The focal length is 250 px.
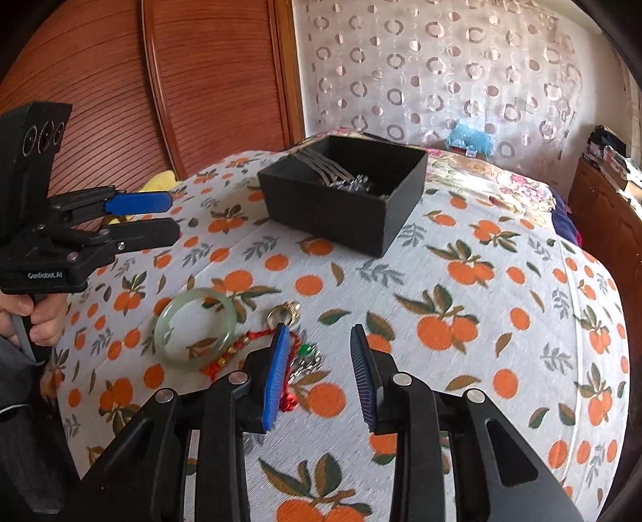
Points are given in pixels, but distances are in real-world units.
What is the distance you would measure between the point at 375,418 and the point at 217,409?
49 mm

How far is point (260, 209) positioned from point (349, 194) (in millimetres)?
139

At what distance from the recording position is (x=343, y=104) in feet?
5.990

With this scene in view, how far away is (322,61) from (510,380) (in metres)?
2.413

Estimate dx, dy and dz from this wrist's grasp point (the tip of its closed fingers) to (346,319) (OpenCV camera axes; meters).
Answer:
(0.017, -0.004, 0.035)

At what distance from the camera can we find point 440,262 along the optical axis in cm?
19.1

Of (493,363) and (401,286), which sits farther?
(401,286)

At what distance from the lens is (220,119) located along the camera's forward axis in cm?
87.2

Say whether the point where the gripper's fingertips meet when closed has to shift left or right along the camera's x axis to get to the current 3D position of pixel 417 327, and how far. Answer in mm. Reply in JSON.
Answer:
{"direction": "right", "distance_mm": 64}

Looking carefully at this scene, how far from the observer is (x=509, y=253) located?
18.9 cm

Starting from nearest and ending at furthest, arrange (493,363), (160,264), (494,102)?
(493,363), (160,264), (494,102)

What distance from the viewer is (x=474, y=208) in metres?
0.241

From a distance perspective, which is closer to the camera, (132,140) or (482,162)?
(132,140)

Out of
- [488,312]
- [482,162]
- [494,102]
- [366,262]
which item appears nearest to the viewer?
[488,312]

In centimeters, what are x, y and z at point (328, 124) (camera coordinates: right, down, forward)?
(8.1, -136.7, 202.9)

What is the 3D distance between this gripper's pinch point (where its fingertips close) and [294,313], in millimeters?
41

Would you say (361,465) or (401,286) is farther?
(401,286)

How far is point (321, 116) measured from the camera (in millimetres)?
2004

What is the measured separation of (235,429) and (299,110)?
8.092ft

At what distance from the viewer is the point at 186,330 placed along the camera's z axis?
0.168 metres

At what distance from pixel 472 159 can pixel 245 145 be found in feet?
3.858

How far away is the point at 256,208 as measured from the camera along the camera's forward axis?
0.910 feet

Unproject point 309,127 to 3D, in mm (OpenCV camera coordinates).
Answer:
(-96, -1404, 2135)

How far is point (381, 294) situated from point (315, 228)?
0.087m

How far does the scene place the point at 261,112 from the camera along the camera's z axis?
1052 mm

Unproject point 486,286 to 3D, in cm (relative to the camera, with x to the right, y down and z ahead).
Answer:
(13.5, 1.3, 16.8)

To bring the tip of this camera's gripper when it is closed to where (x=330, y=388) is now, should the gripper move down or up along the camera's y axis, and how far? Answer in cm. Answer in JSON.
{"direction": "down", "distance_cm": 3.2}
